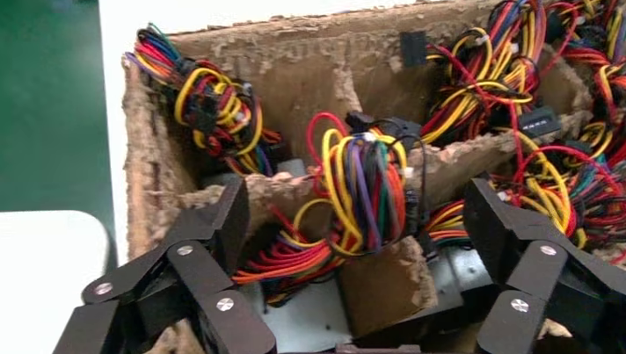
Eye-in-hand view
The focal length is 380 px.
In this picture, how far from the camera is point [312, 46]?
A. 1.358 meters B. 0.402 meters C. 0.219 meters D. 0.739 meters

C

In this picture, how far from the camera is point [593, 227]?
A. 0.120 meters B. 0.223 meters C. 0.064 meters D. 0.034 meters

B

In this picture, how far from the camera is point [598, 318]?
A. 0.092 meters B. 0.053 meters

A

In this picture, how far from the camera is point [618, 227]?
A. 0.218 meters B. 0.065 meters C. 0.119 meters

A

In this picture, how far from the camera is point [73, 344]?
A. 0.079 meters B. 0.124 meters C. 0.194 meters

A

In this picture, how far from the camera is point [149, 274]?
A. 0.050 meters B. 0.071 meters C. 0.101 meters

C

